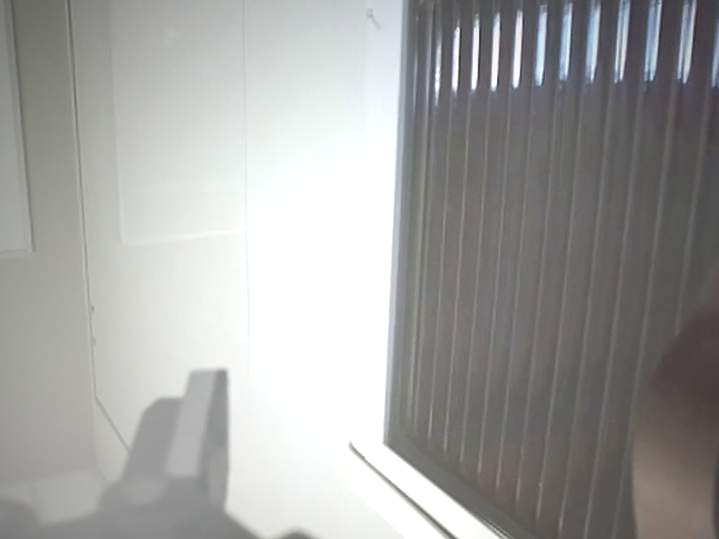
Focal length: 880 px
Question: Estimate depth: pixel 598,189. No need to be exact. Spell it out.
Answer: two hundred seventy-eight millimetres

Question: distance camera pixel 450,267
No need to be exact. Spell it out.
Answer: three hundred fifty-one millimetres

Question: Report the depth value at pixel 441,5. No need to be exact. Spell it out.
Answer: three hundred thirty-eight millimetres

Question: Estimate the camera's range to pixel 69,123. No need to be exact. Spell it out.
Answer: two thousand three hundred four millimetres

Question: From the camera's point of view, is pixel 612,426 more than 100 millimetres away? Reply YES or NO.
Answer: YES

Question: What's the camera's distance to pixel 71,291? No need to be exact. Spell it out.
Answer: two thousand three hundred eighty-four millimetres

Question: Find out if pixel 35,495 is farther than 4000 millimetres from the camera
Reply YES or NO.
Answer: NO

